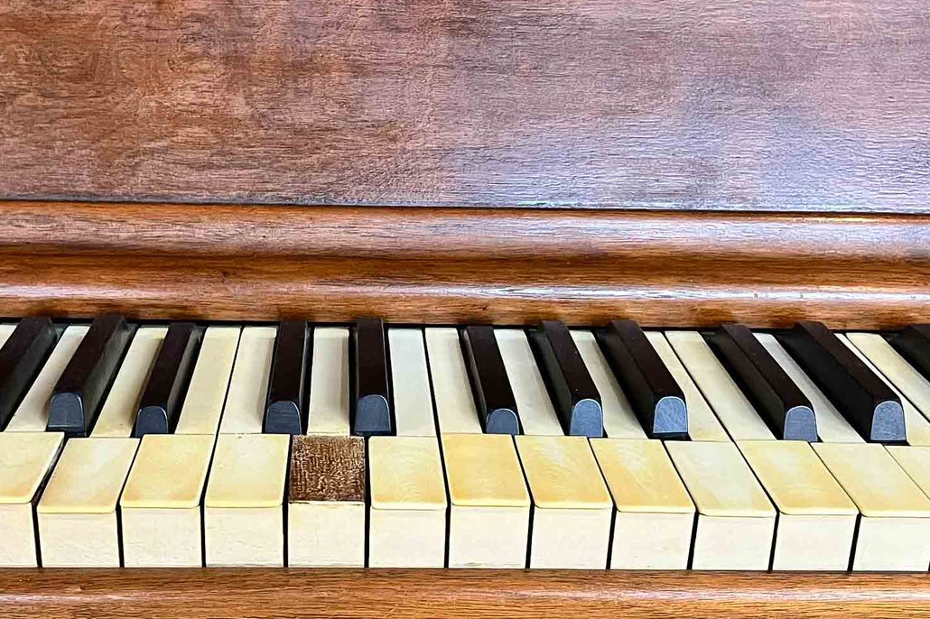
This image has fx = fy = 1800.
**Question:** Any idea how wide the yellowed white key near (178, 466) is? Use centimeters.
**Answer:** Approximately 2 cm

